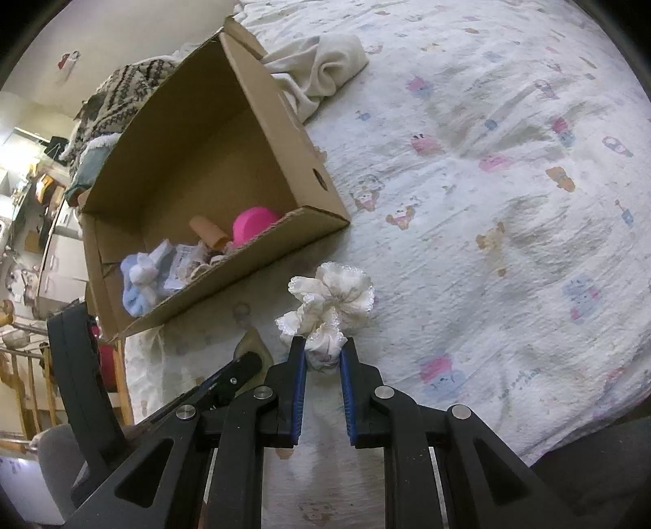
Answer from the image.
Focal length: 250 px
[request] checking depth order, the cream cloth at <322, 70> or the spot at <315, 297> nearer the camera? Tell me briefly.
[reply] The spot at <315, 297>.
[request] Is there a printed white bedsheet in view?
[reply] Yes
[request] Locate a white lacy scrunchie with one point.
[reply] <333, 292>
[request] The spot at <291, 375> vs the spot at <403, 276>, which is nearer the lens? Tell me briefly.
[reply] Should be the spot at <291, 375>.
